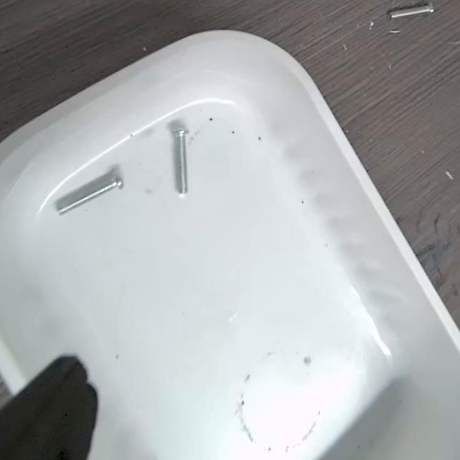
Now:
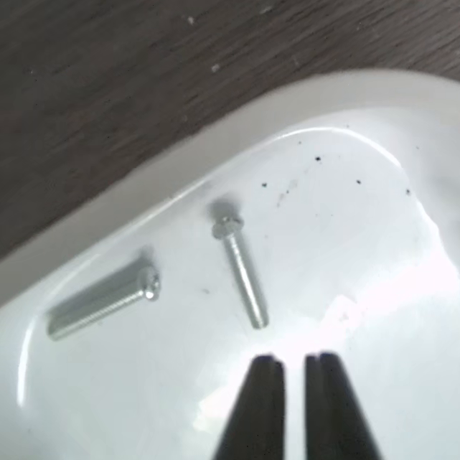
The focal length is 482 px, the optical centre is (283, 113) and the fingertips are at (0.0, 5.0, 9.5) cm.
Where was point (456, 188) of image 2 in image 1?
[282, 126]
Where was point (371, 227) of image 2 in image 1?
[241, 158]
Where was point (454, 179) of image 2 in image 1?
[280, 119]
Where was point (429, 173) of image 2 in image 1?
[268, 122]
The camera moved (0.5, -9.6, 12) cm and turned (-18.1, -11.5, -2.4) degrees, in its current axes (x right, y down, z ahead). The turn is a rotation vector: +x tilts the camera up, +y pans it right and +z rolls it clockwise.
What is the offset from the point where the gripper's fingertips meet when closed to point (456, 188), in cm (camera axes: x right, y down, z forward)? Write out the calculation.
In image 1: (282, 126)
Lens distortion: small
Corrected for the turn = (282, 126) rotated by (18.1, 11.5, 2.4) degrees = (386, -30)
Parallax in y = -30 − 188 = -218 px
Pixels from centre = -30 − 113 = -143 px
Depth = (focal length × move down − pixels from centre × move ahead) / parallax = (482 × (-9.6) − (-143) × 12) / (-218) = (-4627.2 − (-1716)) / (-218) = -2911.2 / (-218) = 13.4 cm
Right of the camera ≈ 4.8 cm
Down from the camera ≈ 1.9 cm
From the fingertips = (right, down, depth) − fingertips = (4.8, 1.9, 13.4) − (0.0, 5.0, 9.5) = (4.8, -3.1, 3.9) cm
Would the fingertips close on that exact spot? no
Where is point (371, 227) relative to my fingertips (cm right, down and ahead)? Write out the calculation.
In image 1: (241, 158)
Lens distortion: small
Corrected for the turn = (241, 158) rotated by (18.1, 11.5, 2.4) degrees = (340, 3)
Parallax in y = 3 − 227 = -224 px
Pixels from centre = 3 − 113 = -110 px
Depth = (focal length × move down − pixels from centre × move ahead) / parallax = (482 × (-9.6) − (-110) × 12) / (-224) = (-4627.2 − (-1320)) / (-224) = -3307.2 / (-224) = 14.8 cm
Right of the camera ≈ 2.7 cm
Down from the camera ≈ 3.3 cm
From the fingertips = (right, down, depth) − fingertips = (2.7, 3.3, 14.8) − (0.0, 5.0, 9.5) = (2.7, -1.7, 5.3) cm
Would the fingertips close on that exact spot? no
